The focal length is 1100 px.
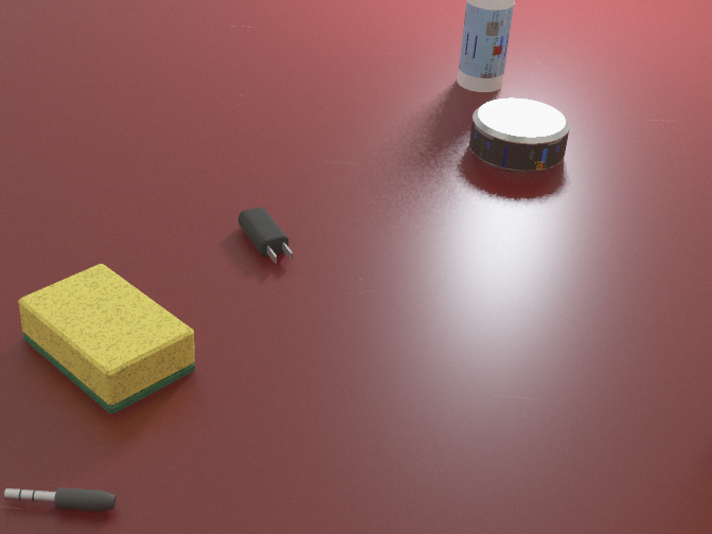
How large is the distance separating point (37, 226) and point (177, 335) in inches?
8.73

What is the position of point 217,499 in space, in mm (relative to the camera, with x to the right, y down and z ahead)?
(-78, 132, 622)

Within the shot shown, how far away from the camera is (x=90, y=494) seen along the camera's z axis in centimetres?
60.4

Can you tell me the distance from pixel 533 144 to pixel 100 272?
1.305ft

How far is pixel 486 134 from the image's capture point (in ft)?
3.135

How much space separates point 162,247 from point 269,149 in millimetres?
180

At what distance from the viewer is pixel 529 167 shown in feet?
3.139

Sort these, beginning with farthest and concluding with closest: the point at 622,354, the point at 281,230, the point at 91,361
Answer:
1. the point at 281,230
2. the point at 622,354
3. the point at 91,361

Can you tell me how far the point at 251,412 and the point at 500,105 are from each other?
43.5cm

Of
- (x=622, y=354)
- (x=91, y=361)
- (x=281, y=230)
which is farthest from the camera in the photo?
(x=281, y=230)

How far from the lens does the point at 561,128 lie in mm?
961

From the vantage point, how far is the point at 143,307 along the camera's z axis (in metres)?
0.712

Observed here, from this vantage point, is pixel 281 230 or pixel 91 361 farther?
pixel 281 230

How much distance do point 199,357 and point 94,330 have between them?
74 millimetres

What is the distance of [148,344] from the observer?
681 millimetres

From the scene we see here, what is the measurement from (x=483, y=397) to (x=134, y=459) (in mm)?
225

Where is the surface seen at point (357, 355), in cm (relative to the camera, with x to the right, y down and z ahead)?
(0.1, 5.9, 73.9)

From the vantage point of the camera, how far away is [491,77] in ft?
3.581

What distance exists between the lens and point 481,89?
3.600ft

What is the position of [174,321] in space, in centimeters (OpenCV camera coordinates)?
(-11.7, 3.5, 70.2)

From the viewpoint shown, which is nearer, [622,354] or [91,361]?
[91,361]

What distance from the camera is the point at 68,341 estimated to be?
68.1cm
